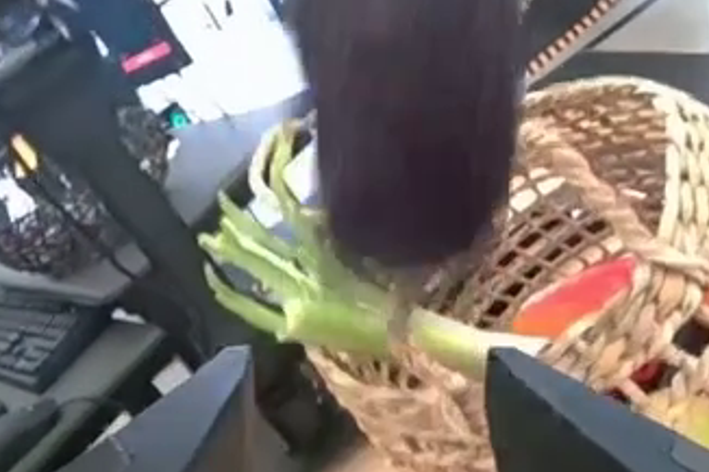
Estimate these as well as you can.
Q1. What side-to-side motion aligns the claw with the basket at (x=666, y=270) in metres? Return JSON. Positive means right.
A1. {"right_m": 0.148}

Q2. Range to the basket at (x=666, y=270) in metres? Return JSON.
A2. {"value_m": 0.314}

